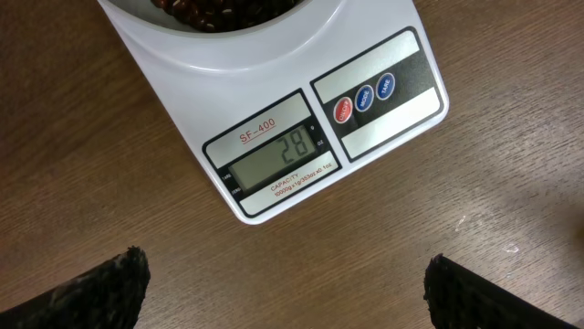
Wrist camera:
- What's the offset between my fingertips and the scale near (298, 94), per axis of my own frame in centimetres? Use a full sentence.
- The move that takes the tool tip to the scale, in its own frame, is 0.4 centimeters to the right, 3.3 centimeters up and 10.2 centimeters forward.
- Depth to the display, please. Report lengths in centimetres. Tell me briefly.
- The display sits 18.0 centimeters from the camera.
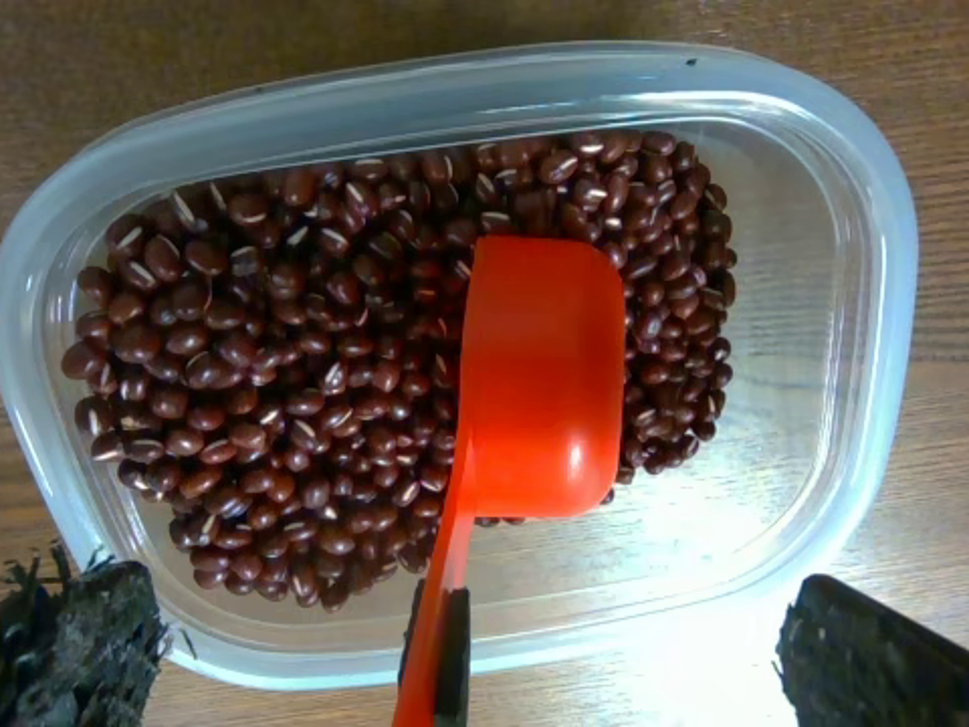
- What's the offset between my fingertips and the scoop, per axis of my own frame in centimetres? Use a full sentence.
- The move that takes the tool tip to the scoop, in its own frame, is 1.1 centimeters to the right, 2.3 centimeters up and 3.6 centimeters forward.
- Depth to the container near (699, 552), please. Report lengths in centimetres. Tell me briefly.
- The container sits 23.0 centimeters from the camera.
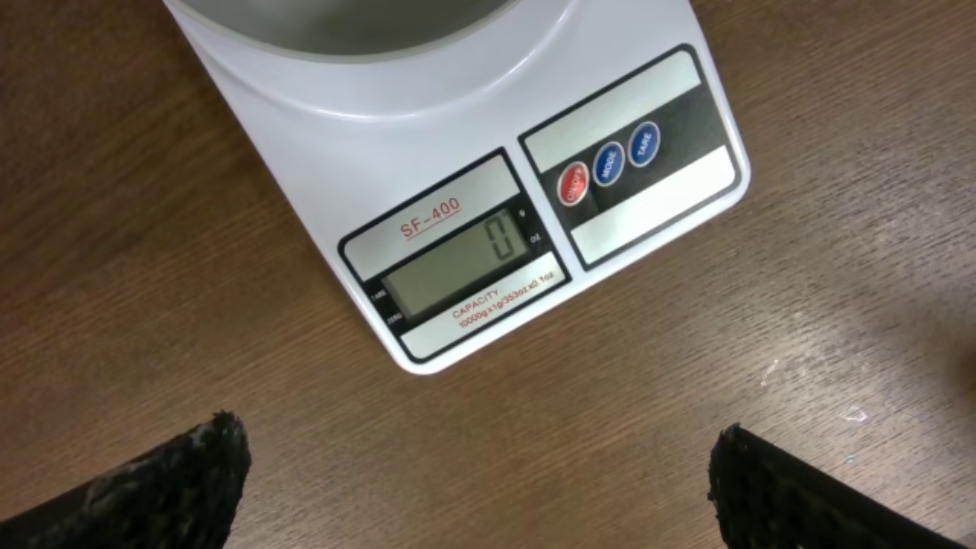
- What's the offset between my fingertips and the scale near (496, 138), per axis of my own frame in centimetres? Use a full sentence.
- The move that takes the tool tip to the scale, in its own frame, is 0.3 centimeters to the right, 4.0 centimeters up and 10.3 centimeters forward.
